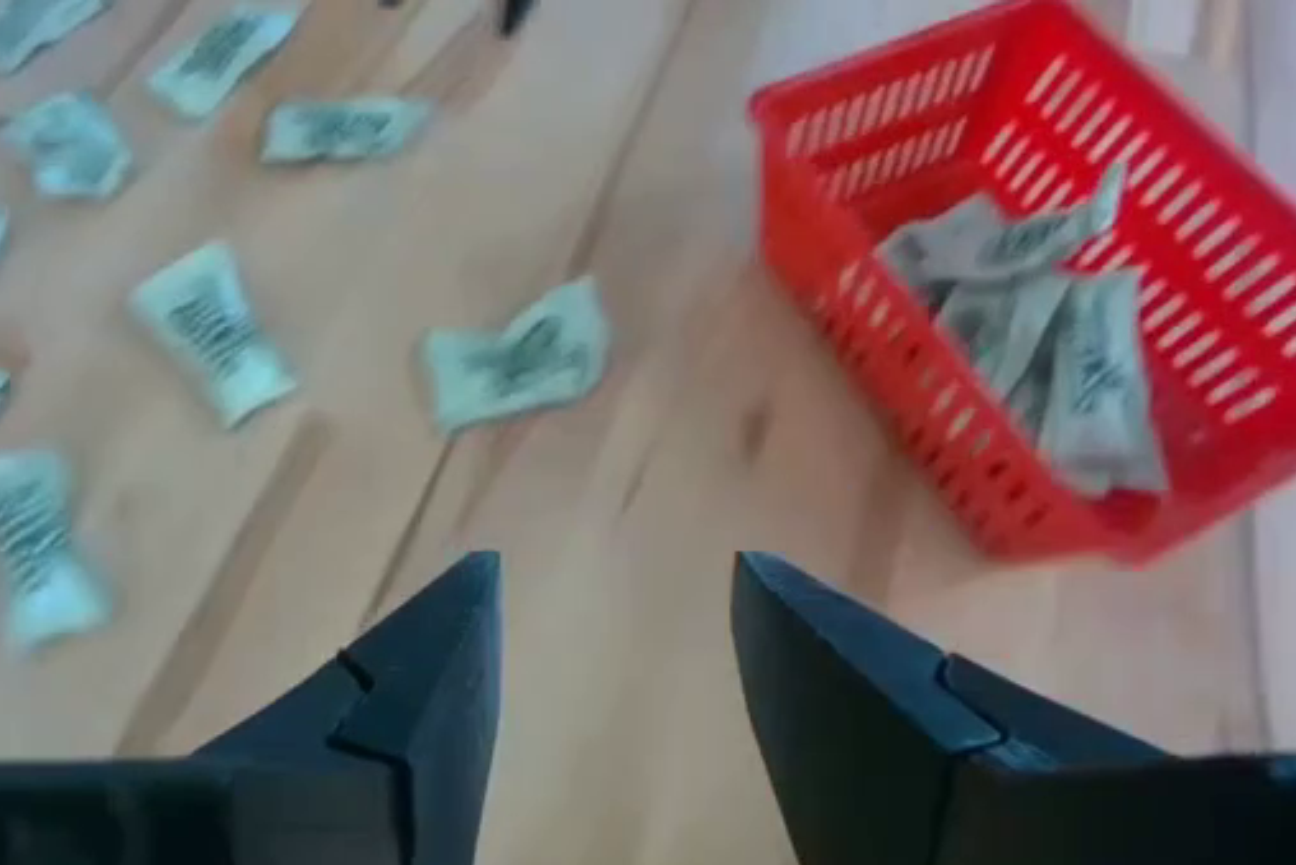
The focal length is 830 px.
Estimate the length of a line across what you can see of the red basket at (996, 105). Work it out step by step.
Real span ≈ 11.3 cm
Edge pixels: (876, 400), (1223, 144)
Span in pixels = sqrt((1223 - 876)^2 + (400 - 144)^2) = 431 px
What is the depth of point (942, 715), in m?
0.06
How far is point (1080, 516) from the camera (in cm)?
17.7
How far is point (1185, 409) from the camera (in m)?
0.25
